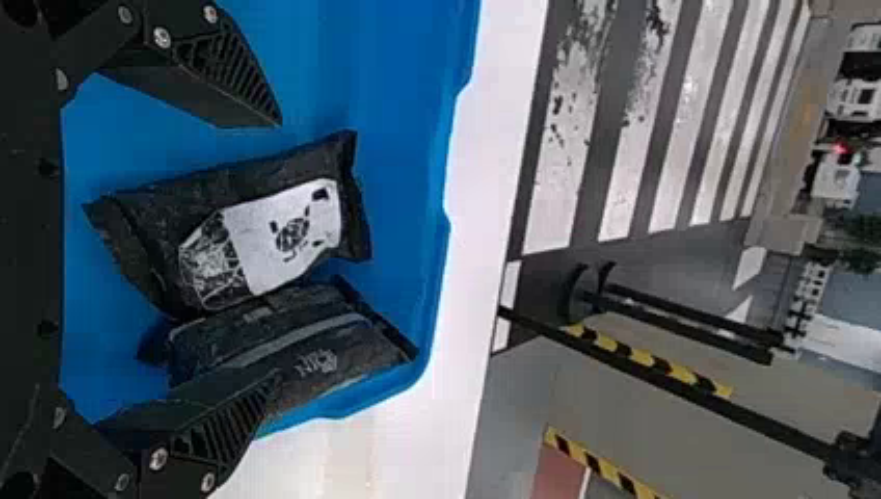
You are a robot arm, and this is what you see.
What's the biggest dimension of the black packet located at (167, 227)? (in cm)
13.4 centimetres.

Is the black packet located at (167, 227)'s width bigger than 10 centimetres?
No.

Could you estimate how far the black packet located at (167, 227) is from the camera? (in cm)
21.6 centimetres.

